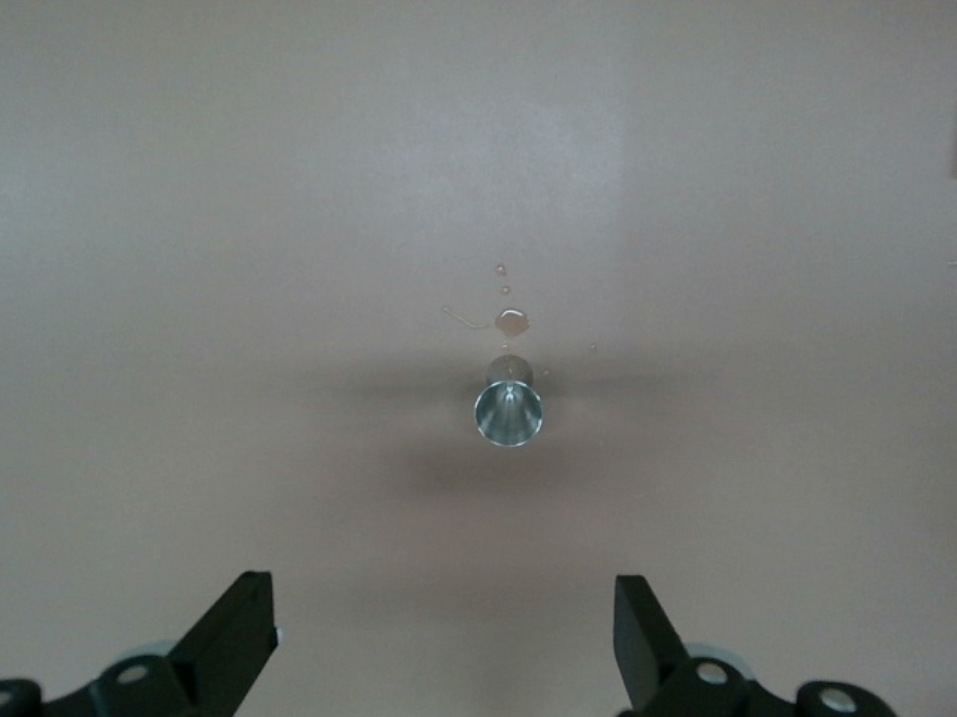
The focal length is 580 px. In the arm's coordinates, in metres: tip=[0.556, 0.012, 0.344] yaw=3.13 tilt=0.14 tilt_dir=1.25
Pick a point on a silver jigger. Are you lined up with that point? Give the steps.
Silver jigger: pixel (510, 404)
Going straight down, the gripper lands at: (488, 347)
Error right in the image ≈ 0.018 m
Error up in the image ≈ -0.023 m
Image right, in the arm's axes = (cos(yaw), sin(yaw)) = (cos(3.13), sin(3.13)) = (-1.000, 0.012)
Image up, in the arm's axes = (-sin(yaw), cos(yaw)) = (-0.012, -1.000)
Move = error right * image right + error up * image up = 0.018 * (-1.000, 0.012) + (-0.023) * (-0.012, -1.000) = (-0.018, 0.023) m
Goal = tip + move = (0.556, 0.012) + (-0.018, 0.023) = (0.538, 0.035) m
Length of the move = sqrt((-0.018)^2 + 0.023^2) = 0.029 m
Lined up (within 0.02 m)? 0.029 >= 0.02, so no
